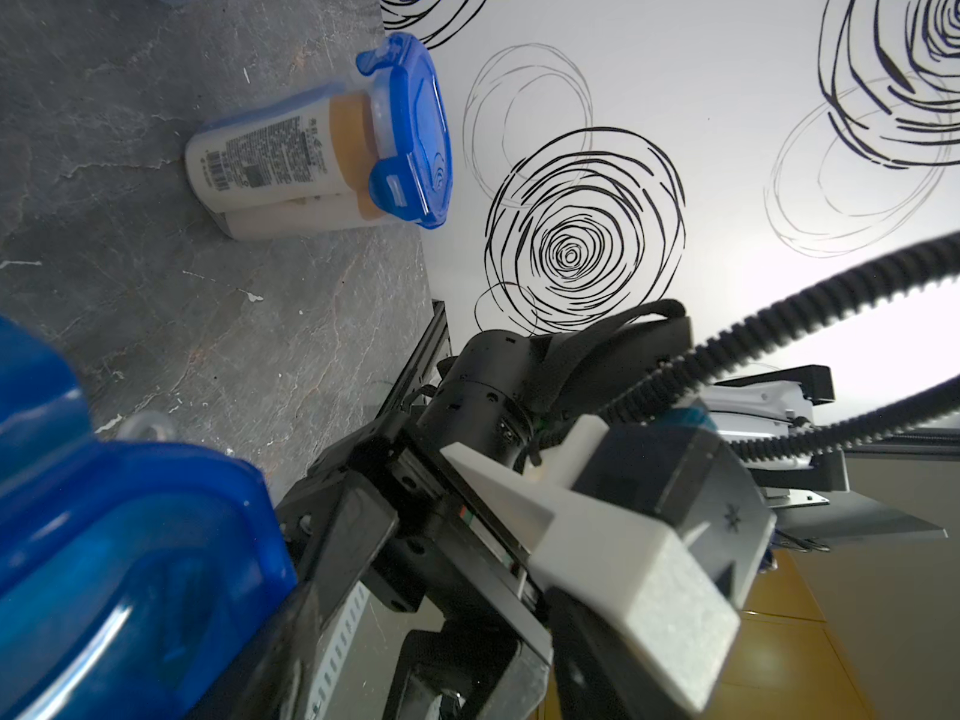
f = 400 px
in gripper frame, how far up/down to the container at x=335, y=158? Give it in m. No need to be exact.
up by 0.08
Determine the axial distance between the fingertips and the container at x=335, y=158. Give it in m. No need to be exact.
0.17
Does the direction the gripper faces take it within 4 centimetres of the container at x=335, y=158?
No.
